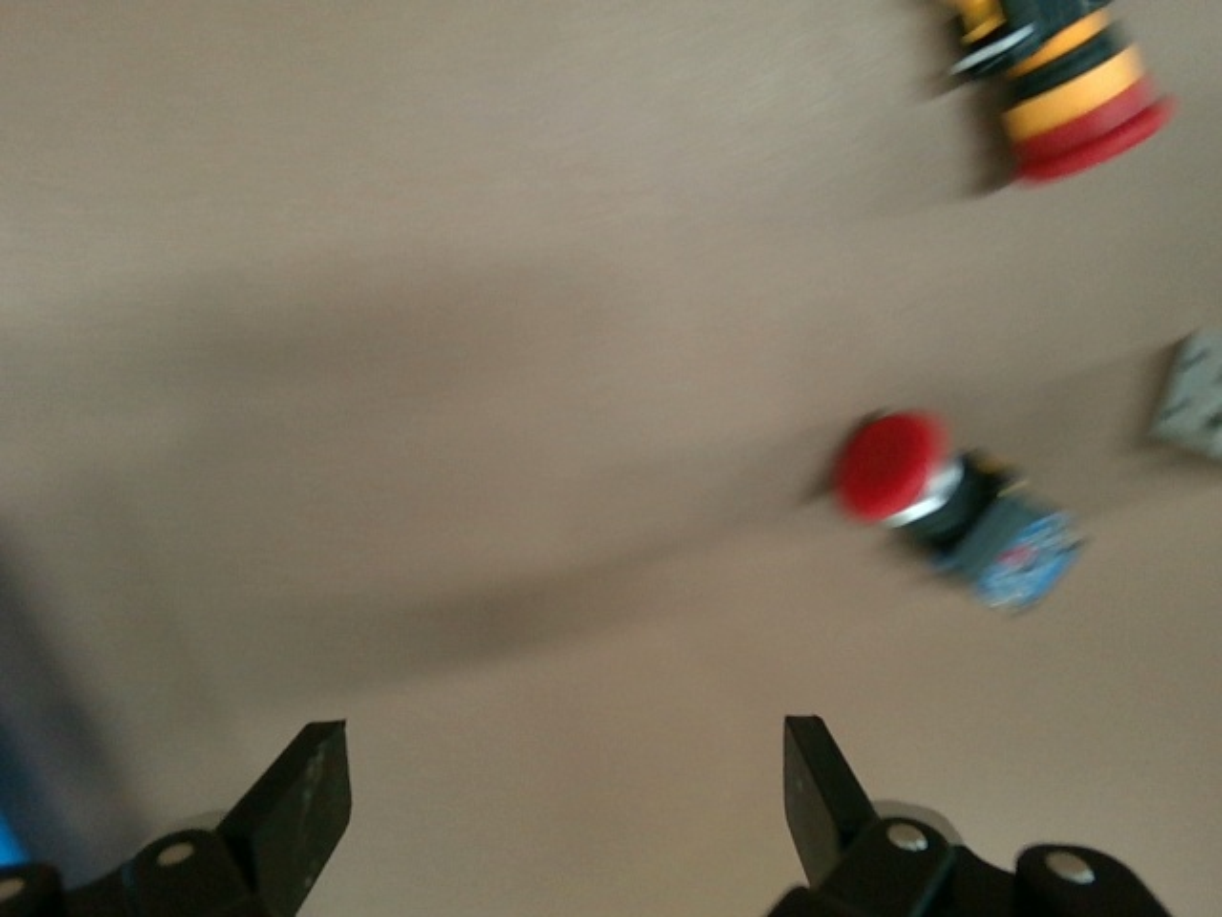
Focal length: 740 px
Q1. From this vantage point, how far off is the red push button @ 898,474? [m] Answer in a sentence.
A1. The distance from the camera to the red push button @ 898,474 is 0.227m.

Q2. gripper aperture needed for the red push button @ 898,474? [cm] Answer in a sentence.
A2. The real-world width of the red push button @ 898,474 is close to 4.0cm.

